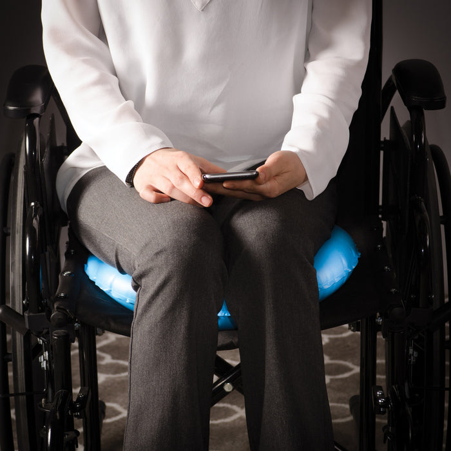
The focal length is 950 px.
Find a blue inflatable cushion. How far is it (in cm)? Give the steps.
Pixel: (326, 268)
Opposite edges: (100, 287), (357, 262)
Size in pixels = sqrt((357 - 100)^2 + (287 - 262)^2) = 258 px
Real size ≈ 41.9 cm
Distance = focal length * real size / size in pixels = 950 * 41.9 / 258 = 154.3 cm
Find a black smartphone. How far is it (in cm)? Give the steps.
Pixel: (230, 176)
Opposite edges: (202, 178), (258, 174)
Size in pixels = sqrt((258 - 202)^2 + (178 - 174)^2) = 56 px
Real size ≈ 8.4 cm
Distance = focal length * real size / size in pixels = 950 * 8.4 / 56 = 142.5 cm
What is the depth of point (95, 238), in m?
1.529
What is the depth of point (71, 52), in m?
1.602
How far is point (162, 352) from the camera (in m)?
1.368
